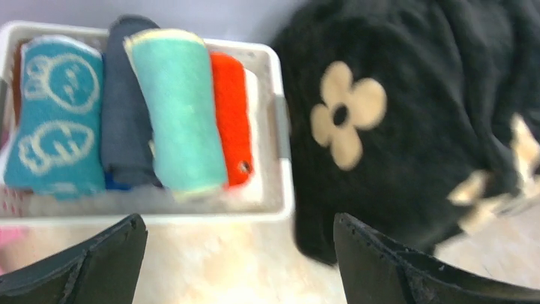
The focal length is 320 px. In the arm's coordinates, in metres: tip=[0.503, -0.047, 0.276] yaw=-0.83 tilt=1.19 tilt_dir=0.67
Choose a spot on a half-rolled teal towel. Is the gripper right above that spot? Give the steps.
Half-rolled teal towel: pixel (166, 52)
Where the gripper would land: (199, 261)
Offset right in the picture ≈ -0.045 m
Offset up in the picture ≈ 0.148 m
Picture right, in the arm's axes = (cos(yaw), sin(yaw)) = (cos(-0.83), sin(-0.83)) = (0.675, -0.738)
Picture up, in the arm's axes = (-sin(yaw), cos(yaw)) = (0.738, 0.675)
Move = offset right × picture right + offset up × picture up = -0.045 × (0.675, -0.738) + 0.148 × (0.738, 0.675) = (0.079, 0.133) m
Target = tip + move = (0.503, -0.047) + (0.079, 0.133) = (0.582, 0.086) m
Length of the move = √(0.079² + 0.133²) = 0.155 m
Lined up (within 0.02 m)? 0.155 ≥ 0.02, so no
